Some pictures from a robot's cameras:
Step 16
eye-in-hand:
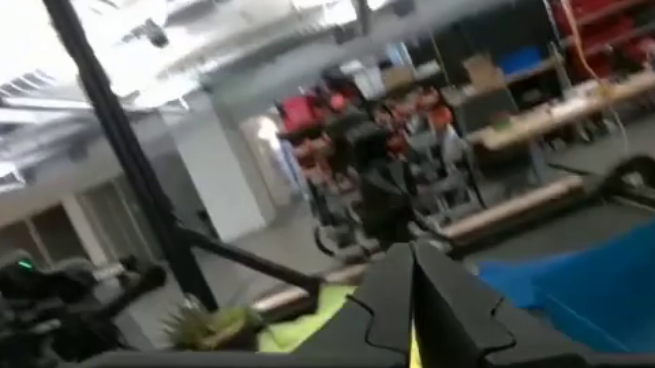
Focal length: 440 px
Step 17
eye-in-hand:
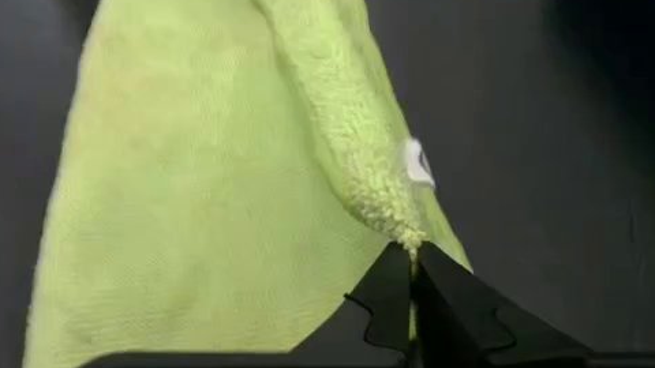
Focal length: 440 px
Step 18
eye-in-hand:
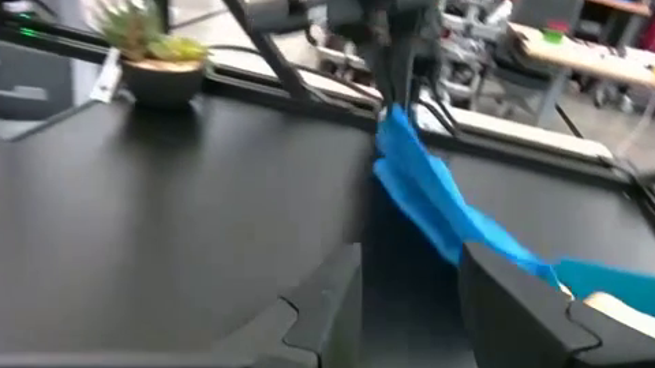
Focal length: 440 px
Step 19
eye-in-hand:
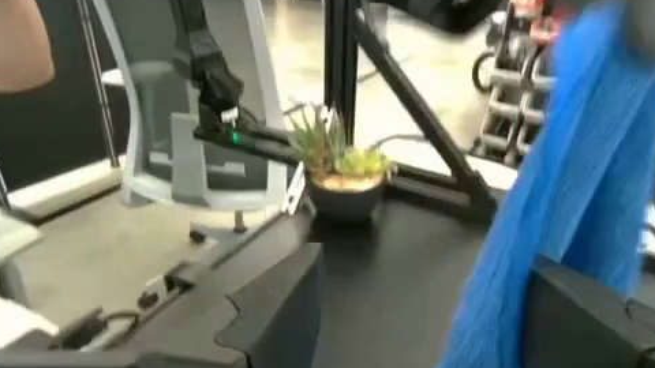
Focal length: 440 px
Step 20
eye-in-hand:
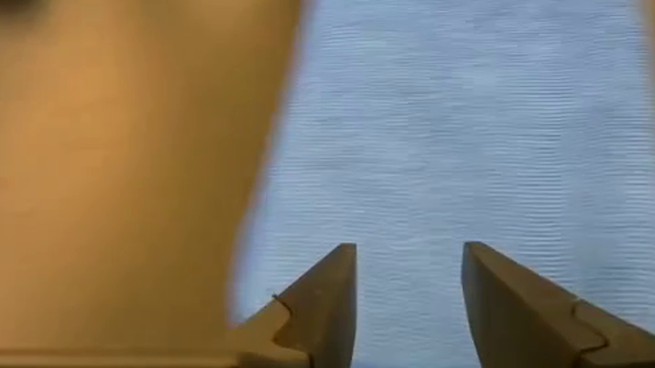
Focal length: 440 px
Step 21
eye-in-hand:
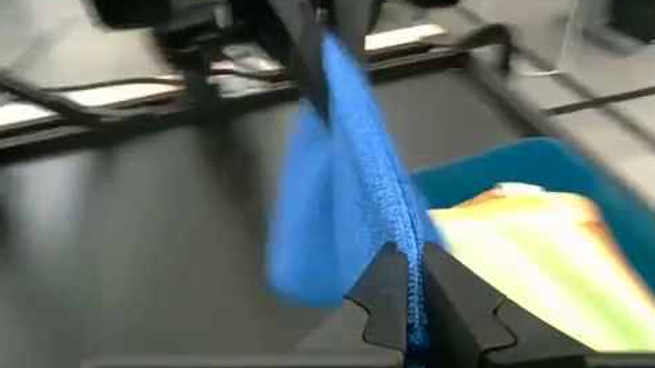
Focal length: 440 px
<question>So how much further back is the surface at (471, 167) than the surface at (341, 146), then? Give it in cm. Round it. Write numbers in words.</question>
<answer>Eighteen centimetres</answer>
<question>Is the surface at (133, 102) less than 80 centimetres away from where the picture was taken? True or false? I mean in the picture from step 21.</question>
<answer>True</answer>
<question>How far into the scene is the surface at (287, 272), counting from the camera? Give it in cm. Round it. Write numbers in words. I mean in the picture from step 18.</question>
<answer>Thirty-six centimetres</answer>
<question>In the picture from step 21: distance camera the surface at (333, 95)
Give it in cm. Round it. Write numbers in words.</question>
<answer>Sixteen centimetres</answer>
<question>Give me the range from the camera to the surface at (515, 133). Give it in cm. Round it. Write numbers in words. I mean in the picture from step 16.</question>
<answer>Two hundred thirteen centimetres</answer>
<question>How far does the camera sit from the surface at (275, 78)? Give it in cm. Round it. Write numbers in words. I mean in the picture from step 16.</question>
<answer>Four hundred eighty-four centimetres</answer>
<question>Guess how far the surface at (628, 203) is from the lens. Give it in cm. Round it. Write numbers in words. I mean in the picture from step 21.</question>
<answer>Twenty-seven centimetres</answer>
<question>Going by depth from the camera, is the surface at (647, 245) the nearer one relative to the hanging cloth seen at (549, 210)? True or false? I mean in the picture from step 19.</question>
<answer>False</answer>
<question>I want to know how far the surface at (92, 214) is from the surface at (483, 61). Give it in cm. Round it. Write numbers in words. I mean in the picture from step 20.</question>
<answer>Eighteen centimetres</answer>
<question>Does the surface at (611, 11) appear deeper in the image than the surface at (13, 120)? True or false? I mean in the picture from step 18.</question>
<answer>True</answer>
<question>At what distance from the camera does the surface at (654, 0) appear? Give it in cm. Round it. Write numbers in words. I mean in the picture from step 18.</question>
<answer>Three hundred eighteen centimetres</answer>
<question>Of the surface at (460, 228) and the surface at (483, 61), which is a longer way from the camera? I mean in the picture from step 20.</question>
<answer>The surface at (483, 61)</answer>
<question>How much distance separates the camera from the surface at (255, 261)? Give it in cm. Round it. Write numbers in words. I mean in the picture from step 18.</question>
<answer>Thirty-seven centimetres</answer>
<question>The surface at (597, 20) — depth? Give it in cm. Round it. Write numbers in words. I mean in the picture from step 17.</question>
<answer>Twenty-one centimetres</answer>
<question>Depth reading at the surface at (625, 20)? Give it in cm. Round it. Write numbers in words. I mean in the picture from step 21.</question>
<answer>Two hundred seventeen centimetres</answer>
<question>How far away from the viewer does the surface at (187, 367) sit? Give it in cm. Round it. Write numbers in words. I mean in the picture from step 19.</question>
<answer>Four centimetres</answer>
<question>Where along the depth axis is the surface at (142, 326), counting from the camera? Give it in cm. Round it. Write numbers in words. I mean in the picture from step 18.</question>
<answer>Thirty centimetres</answer>
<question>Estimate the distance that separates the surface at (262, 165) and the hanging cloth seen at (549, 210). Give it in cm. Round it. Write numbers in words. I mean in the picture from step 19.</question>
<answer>One hundred eighteen centimetres</answer>
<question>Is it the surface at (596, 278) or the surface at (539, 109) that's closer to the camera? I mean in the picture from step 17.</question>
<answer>The surface at (596, 278)</answer>
